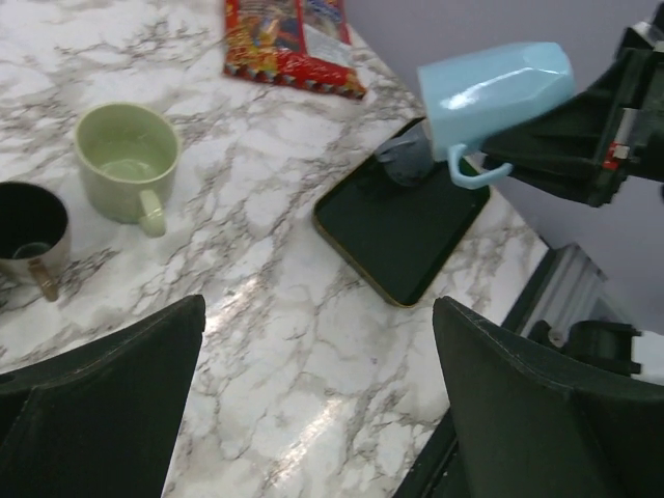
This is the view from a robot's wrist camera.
- Trimming the image upward from its lower edge, which of the blue mug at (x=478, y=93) or the teal handle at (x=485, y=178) is the first to be trimmed off?
- the teal handle
- If the wrist turned the camera toward the blue mug, would it be turning right or left?
- right
- To approach the teal handle from its side facing toward the gripper, should you come in from the right or left, in the camera's view?
- left
